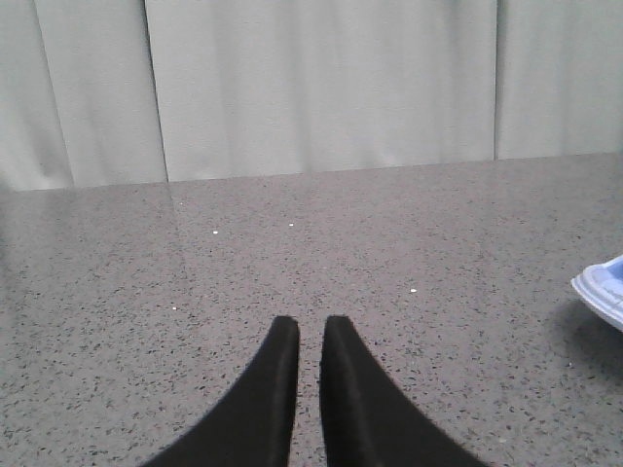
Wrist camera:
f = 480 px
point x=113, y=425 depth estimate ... 0.23 meters
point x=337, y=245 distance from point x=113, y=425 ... 0.23 meters
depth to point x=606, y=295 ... 0.23 meters
